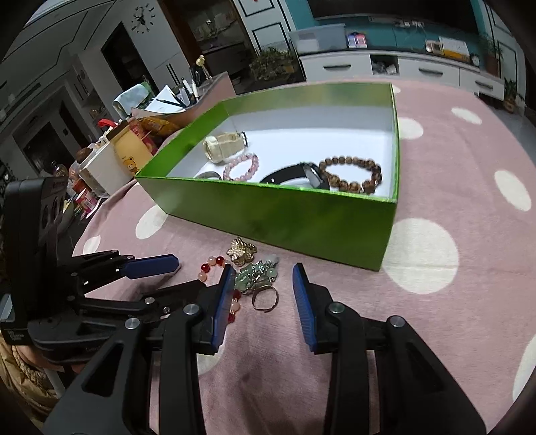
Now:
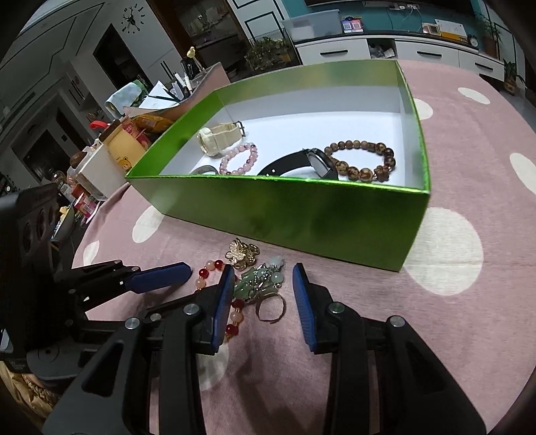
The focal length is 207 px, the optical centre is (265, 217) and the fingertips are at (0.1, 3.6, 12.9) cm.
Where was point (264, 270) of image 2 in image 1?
[261, 265]
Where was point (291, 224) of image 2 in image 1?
[287, 228]
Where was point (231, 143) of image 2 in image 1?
[234, 152]
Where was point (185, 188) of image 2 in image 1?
[191, 191]
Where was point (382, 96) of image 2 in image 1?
[376, 116]
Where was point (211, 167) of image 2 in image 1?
[215, 173]
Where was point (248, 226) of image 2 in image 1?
[248, 228]
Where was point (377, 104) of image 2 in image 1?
[371, 123]
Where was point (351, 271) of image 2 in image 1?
[336, 269]
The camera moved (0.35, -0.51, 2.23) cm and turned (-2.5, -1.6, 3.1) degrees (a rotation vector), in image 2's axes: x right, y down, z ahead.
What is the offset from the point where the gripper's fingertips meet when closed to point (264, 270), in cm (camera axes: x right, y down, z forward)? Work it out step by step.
In image 1: (261, 265)
Lens distortion: too large to triangulate
Estimated depth ≈ 13.4 cm
Right of the camera = (x − centre x) × depth ÷ focal length = (264 − 265) × 13.4 ÷ 207 = -0.1 cm
Down from the camera = (y − centre y) × depth ÷ focal length = (270 − 217) × 13.4 ÷ 207 = 3.4 cm
From the fingertips = (right, down, depth) − fingertips = (-0.1, 3.4, 13.4) − (0.1, 3.6, 12.9) = (-0.2, -0.2, 0.5) cm
Between the fingers? yes
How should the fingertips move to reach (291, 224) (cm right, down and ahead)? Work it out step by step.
In image 1: (287, 228)
Lens distortion: small
With the camera's turn undone = (287, 228) rotated by (2.5, 1.6, -3.1) degrees = (293, 218)
Parallax in y = 218 − 224 = -6 px, too small to triangulate
Estimated depth ≈ 11.6 cm
Right of the camera = (x − centre x) × depth ÷ focal length = (291 − 265) × 11.6 ÷ 207 = 1.5 cm
Down from the camera = (y − centre y) × depth ÷ focal length = (224 − 217) × 11.6 ÷ 207 = 0.4 cm
From the fingertips = (right, down, depth) − fingertips = (1.5, 0.4, 11.6) − (0.1, 3.6, 12.9) = (1.4, -3.2, -1.3) cm
Between the fingers? no
